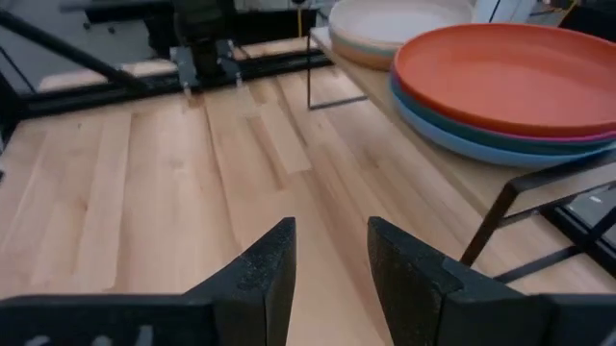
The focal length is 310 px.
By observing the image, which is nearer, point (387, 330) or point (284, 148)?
point (387, 330)

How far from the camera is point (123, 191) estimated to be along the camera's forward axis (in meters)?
0.450

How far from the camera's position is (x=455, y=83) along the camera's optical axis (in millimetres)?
287

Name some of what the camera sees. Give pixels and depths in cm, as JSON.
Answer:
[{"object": "orange plate", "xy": [509, 78], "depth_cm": 29.5}]

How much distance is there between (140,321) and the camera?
0.036m

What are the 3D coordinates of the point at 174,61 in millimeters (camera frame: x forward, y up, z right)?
(724, 266, -309)

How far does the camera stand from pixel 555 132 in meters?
0.207

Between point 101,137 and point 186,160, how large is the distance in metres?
0.179

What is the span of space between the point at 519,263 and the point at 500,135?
0.732 feet

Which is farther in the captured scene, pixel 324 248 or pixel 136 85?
pixel 136 85

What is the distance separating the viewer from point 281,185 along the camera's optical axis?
456mm

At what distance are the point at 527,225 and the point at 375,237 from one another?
401 mm

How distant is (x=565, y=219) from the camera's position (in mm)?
387

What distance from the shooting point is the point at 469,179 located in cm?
25.1

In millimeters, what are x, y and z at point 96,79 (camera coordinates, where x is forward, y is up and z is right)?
(679, 212, -463)

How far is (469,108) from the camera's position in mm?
254

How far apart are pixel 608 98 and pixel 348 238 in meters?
0.275

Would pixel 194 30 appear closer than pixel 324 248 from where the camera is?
No
